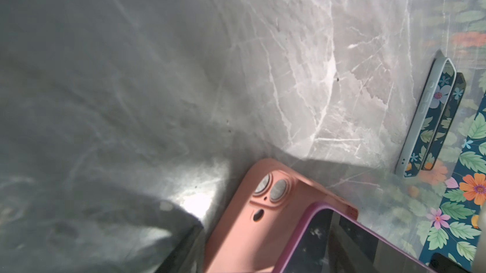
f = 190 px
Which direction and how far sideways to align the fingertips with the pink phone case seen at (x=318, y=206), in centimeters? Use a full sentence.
The lateral offset of the pink phone case seen at (x=318, y=206) from the gripper fingertips is 3 cm to the right.
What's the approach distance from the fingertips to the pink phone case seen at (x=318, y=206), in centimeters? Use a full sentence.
Along where the gripper points, the separation between its tips and the pink phone case seen at (x=318, y=206) is 2 cm.
